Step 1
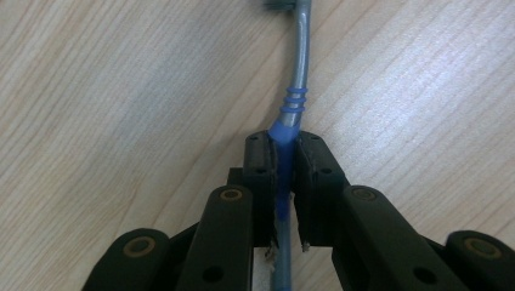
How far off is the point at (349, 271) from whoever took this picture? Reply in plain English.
Maybe 6.8 centimetres.
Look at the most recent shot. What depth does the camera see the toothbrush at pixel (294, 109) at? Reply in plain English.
The toothbrush at pixel (294, 109) sits about 8.5 centimetres away.
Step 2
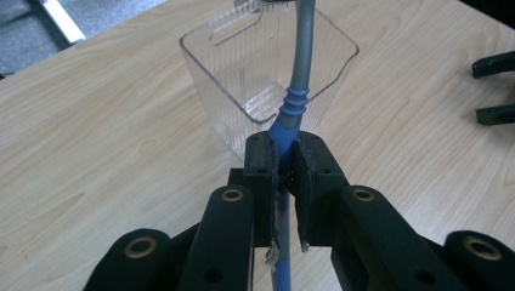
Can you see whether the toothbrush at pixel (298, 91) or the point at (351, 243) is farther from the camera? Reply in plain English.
It would be the toothbrush at pixel (298, 91).
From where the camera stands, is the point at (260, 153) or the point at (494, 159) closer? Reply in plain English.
The point at (260, 153) is in front.
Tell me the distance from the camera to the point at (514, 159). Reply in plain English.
That's 28.5 centimetres.
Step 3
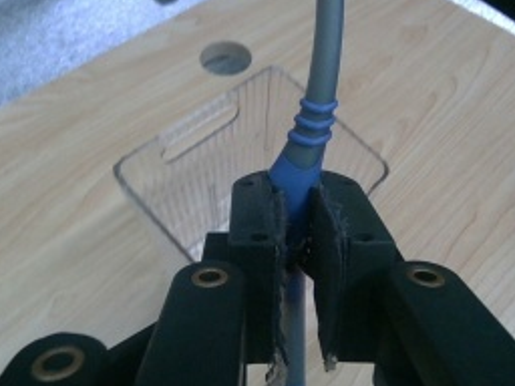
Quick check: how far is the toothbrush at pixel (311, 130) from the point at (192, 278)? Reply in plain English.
About 4.2 centimetres.
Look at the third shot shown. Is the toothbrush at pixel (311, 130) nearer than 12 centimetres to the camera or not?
Yes
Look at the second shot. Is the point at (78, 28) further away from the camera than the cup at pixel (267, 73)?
Yes
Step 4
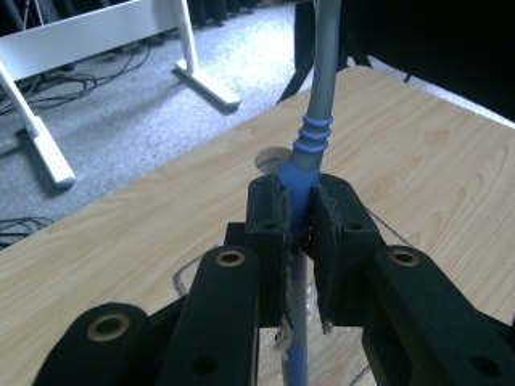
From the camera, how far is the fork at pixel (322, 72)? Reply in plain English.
About 8.8 centimetres from the camera.
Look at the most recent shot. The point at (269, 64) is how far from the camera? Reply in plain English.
That's 179.6 centimetres.
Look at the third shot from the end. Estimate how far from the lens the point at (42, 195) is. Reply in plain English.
25.3 centimetres or so.
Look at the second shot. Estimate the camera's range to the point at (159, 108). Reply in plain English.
Estimated at 30.3 centimetres.
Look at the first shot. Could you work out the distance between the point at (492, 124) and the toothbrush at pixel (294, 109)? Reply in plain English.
They're about 8.1 centimetres apart.
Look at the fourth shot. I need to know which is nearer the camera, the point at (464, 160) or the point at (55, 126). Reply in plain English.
I'd say the point at (464, 160).
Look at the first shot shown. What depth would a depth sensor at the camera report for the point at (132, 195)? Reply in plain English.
I'd say 11.8 centimetres.
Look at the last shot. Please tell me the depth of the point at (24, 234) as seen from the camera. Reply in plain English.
113.0 centimetres from the camera.
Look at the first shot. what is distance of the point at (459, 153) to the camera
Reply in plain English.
I'd estimate 10.5 centimetres.
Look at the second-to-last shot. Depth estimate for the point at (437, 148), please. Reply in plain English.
Close to 37.2 centimetres.
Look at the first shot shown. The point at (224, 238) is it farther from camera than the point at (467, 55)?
No
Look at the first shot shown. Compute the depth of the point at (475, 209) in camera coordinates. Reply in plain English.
Estimated at 10.9 centimetres.
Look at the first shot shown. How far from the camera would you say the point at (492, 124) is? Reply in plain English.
Roughly 10.2 centimetres from the viewpoint.
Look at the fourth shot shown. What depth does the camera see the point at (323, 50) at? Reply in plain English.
The camera is 8.6 centimetres from the point at (323, 50).
